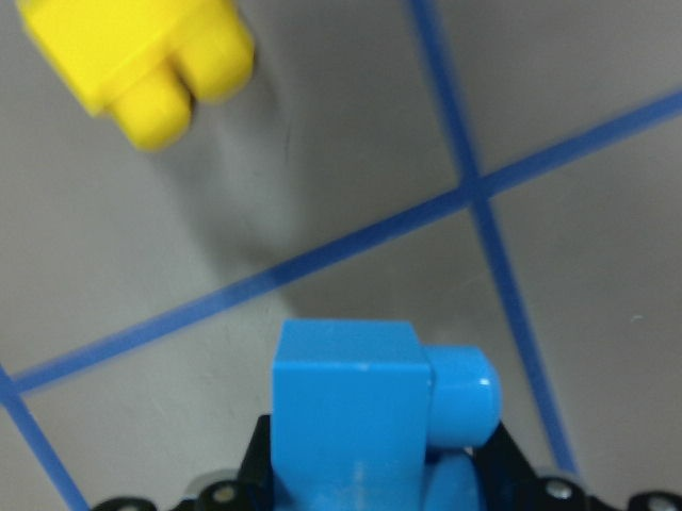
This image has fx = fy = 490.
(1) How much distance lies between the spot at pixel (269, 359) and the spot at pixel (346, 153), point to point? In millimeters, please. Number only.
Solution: 117
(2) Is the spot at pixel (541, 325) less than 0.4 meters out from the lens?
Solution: yes
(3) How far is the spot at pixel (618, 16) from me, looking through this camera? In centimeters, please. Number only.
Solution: 23.6
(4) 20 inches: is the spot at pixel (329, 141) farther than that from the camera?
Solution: no
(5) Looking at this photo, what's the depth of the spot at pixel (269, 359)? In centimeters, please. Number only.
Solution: 26.7
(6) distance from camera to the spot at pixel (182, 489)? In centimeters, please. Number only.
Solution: 28.3
